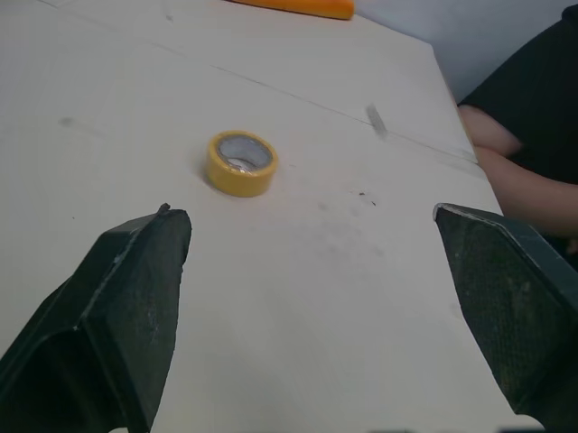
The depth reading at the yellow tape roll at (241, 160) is 24.7 cm.
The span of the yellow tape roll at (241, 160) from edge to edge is 4.5 cm.
